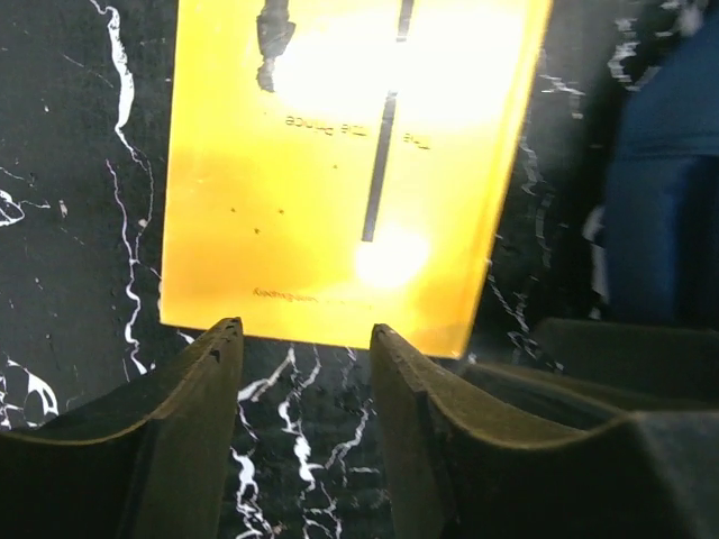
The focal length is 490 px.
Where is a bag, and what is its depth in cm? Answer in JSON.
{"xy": [702, 173], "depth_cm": 17.1}
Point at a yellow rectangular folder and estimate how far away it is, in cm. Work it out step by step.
Location: (348, 107)
Opposite edges: (170, 156), (506, 179)
Size in the image = √((506 − 170)² + (179 − 156)²) = 337 px
Physical size ≈ 14.7 cm
Depth = focal length × physical size ÷ size in the image = 490 × 14.7 ÷ 337 = 21.4 cm
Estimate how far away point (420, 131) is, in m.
0.21
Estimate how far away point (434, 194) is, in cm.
21.6
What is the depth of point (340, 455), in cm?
27.0
